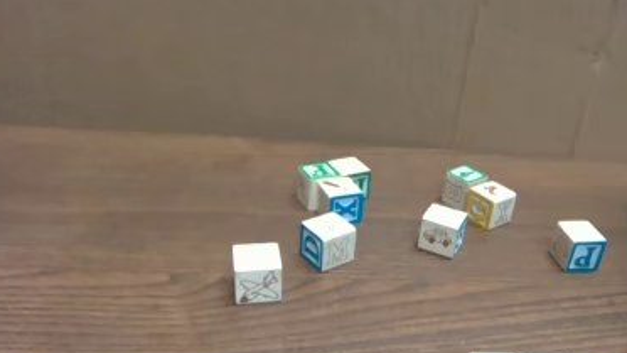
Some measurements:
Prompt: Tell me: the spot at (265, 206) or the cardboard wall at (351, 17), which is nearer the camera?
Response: the spot at (265, 206)

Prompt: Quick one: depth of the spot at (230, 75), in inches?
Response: 24.3 in

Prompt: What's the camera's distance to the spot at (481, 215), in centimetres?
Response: 47.4 cm

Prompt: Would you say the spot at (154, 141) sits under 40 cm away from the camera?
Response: no

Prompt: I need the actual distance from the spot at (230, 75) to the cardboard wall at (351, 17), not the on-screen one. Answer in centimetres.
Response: 14.4 cm

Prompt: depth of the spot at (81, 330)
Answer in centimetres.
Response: 35.1 cm

